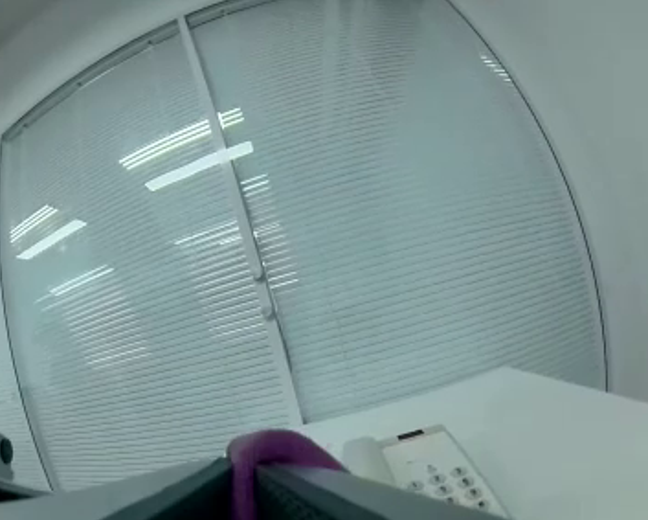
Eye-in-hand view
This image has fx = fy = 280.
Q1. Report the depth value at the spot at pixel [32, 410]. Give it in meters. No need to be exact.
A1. Approximately 0.57 metres

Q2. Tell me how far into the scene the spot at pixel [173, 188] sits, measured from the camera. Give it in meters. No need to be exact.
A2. Approximately 0.78 metres

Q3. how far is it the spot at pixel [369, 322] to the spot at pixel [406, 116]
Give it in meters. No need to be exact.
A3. Approximately 0.63 metres

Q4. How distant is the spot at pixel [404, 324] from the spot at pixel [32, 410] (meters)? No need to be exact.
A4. Approximately 1.40 metres

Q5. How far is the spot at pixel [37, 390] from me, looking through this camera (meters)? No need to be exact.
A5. Approximately 0.60 metres

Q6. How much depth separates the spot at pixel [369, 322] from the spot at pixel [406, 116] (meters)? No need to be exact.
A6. Approximately 0.11 metres

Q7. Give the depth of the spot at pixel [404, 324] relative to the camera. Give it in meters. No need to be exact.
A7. Approximately 0.76 metres

